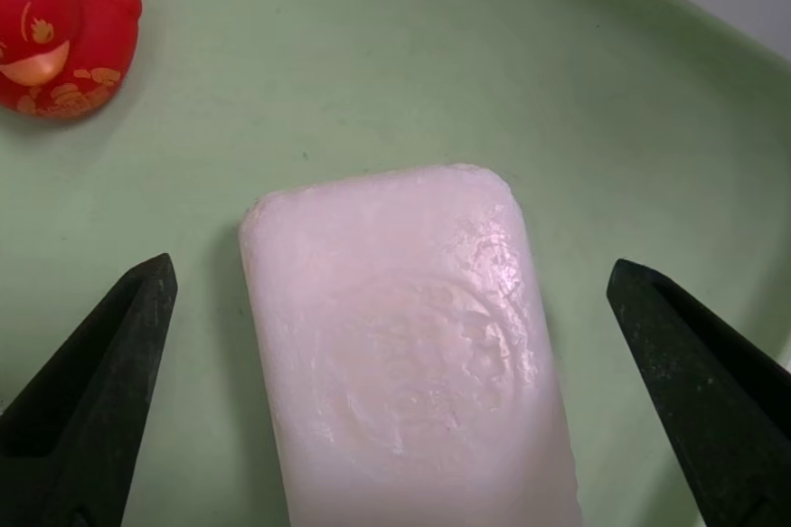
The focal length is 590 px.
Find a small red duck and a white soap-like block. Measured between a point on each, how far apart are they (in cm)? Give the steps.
Small red duck: pixel (30, 28), depth ~ 10.8 cm
White soap-like block: pixel (411, 382), depth ~ 11.3 cm
Difference in the image plane ~ 9.8 cm
Depth difference = 11.3 - 10.8 = 0.5 cm
Distance = sqrt(difference in the image plane**2 + depth difference**2) = sqrt(9.8**2 + 0.5**2) = 9.8 cm
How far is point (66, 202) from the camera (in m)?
0.141
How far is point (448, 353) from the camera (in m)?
0.114
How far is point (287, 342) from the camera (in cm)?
11.3
